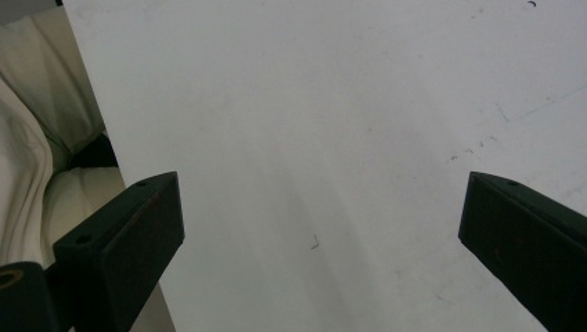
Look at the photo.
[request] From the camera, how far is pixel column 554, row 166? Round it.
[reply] That's 19 centimetres.
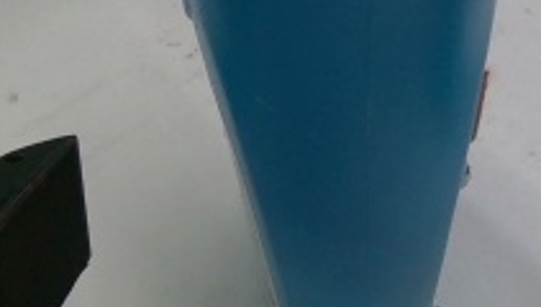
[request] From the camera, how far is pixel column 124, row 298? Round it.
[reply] That's 20 centimetres.
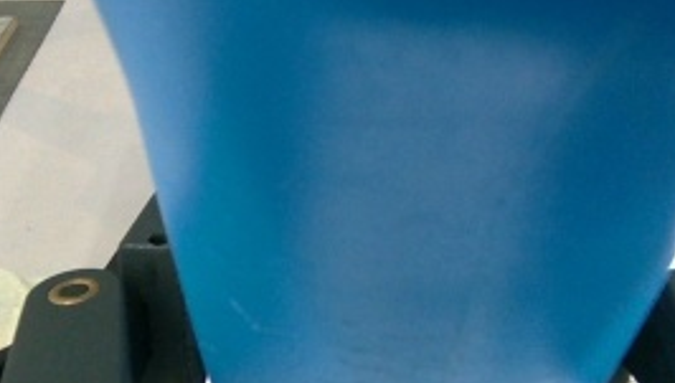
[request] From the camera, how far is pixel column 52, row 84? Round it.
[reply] That's 150 centimetres.
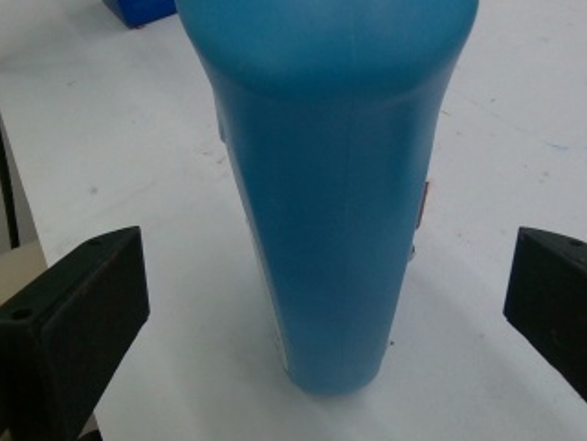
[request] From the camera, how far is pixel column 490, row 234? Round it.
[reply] That's 22 centimetres.
